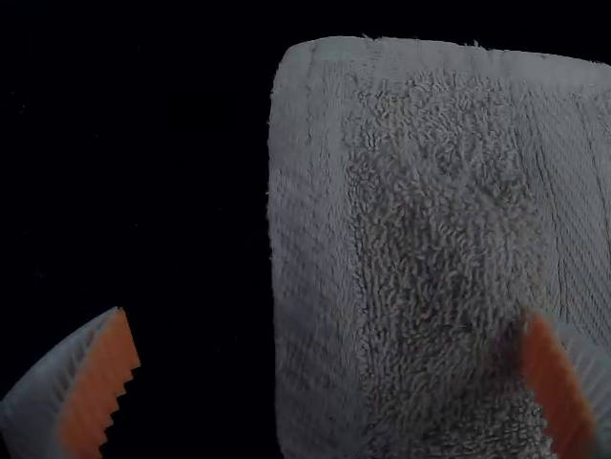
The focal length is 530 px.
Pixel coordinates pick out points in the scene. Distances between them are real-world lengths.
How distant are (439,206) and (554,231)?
0.034 meters

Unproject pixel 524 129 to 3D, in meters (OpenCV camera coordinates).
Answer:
(0.054, -0.031, 0.137)

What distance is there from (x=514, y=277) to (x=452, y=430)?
0.042 m

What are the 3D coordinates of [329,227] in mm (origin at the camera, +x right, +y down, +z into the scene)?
(-1, -3, 129)

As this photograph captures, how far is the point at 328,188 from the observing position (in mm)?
131

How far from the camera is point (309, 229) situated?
12.8 centimetres

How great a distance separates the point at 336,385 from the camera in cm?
12.2

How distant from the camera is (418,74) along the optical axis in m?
0.139

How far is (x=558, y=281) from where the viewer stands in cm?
12.9

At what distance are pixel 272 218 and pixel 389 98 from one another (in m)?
0.046

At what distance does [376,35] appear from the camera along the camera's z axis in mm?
140

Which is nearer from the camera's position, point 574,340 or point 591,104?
point 574,340

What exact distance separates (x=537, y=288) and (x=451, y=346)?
0.028m

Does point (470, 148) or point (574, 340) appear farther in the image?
point (470, 148)

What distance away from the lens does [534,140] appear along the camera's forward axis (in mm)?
136

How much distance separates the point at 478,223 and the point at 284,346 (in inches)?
2.27

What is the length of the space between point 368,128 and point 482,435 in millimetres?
85

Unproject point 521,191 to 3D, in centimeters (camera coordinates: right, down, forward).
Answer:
(5.1, -1.3, 13.3)

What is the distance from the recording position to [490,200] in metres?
0.132

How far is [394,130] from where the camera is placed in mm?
136
